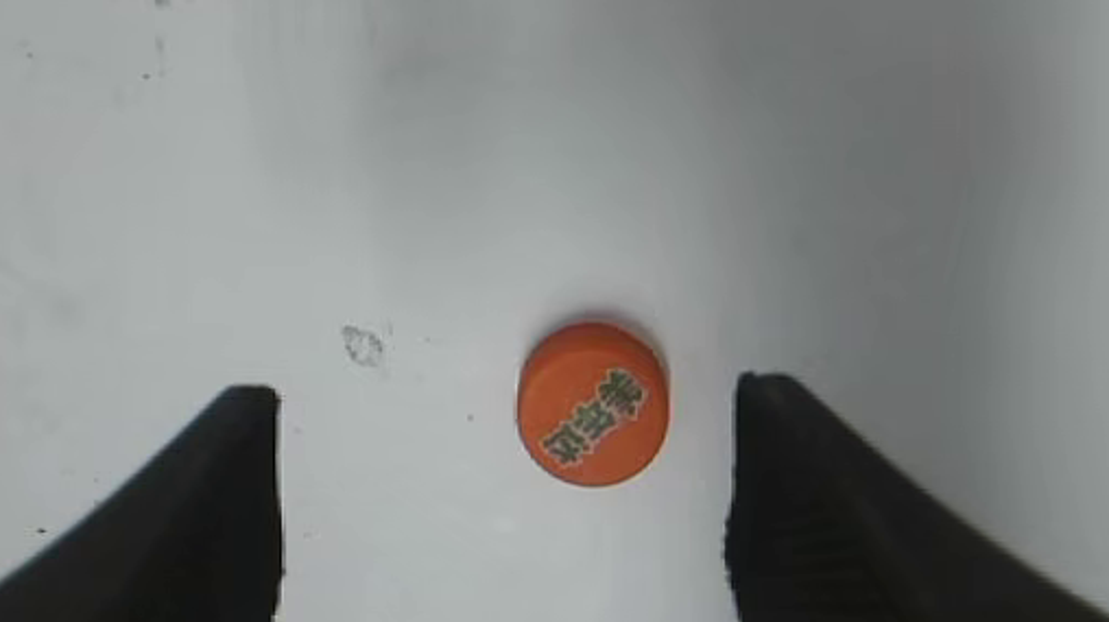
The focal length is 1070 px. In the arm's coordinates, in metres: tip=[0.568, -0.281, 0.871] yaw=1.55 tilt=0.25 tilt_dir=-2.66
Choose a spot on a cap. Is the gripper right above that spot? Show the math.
Cap: at (590, 404)
Where the gripper would land: (554, 280)
Gap right in the picture ≈ 0.007 m
Gap up in the picture ≈ -0.022 m
Picture right, in the arm's axes = (cos(yaw), sin(yaw)) = (cos(1.55), sin(1.55)) = (0.021, 1.000)
Picture up, in the arm's axes = (-sin(yaw), cos(yaw)) = (-1.000, 0.021)
Move = gap right · picture right + gap up · picture up = 0.007 · (0.021, 1.000) + (-0.022) · (-1.000, 0.021) = (0.022, 0.007) m
New position = tip + move = (0.568, -0.281) + (0.022, 0.007) = (0.590, -0.274) m
Length of the move = √(0.022² + 0.007²) = 0.023 m
Lined up (within 0.02 m)? 0.023 ≥ 0.02, so no
